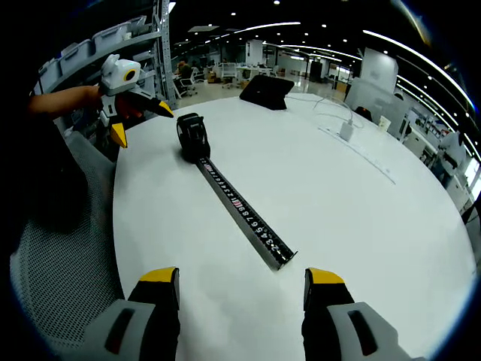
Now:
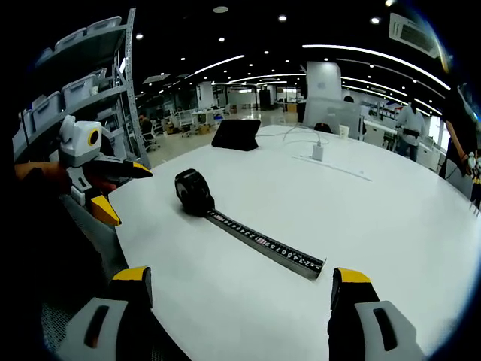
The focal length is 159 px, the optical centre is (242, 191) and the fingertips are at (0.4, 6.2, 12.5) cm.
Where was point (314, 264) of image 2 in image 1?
[281, 253]
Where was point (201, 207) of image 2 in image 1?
[194, 154]
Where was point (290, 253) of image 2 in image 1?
[261, 227]
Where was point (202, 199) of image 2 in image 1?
[198, 145]
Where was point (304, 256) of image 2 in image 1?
[274, 237]
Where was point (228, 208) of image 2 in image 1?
[224, 161]
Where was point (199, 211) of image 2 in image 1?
[191, 157]
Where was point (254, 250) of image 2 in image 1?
[226, 211]
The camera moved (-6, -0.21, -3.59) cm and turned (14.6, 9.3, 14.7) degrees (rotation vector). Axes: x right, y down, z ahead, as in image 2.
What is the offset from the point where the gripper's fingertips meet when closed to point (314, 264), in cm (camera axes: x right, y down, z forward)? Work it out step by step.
Match in image 1: (281, 253)
Lens distortion: too large to triangulate
Depth by eye ≈ 18.7 cm
Right of the camera ≈ 10.0 cm
Down from the camera ≈ 10.1 cm
Offset = (right, down, depth) - fingertips = (10.0, 10.1, 18.7) - (0.4, 6.2, 12.5) = (9.6, 3.9, 6.2) cm
Between the fingers? no
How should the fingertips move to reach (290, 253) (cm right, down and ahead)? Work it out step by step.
Match in image 1: (261, 227)
Lens distortion: too large to triangulate
Depth by eye ≈ 21.2 cm
Right of the camera ≈ 7.0 cm
Down from the camera ≈ 8.9 cm
Offset = (right, down, depth) - fingertips = (7.0, 8.9, 21.2) - (0.4, 6.2, 12.5) = (6.6, 2.7, 8.7) cm
Between the fingers? no
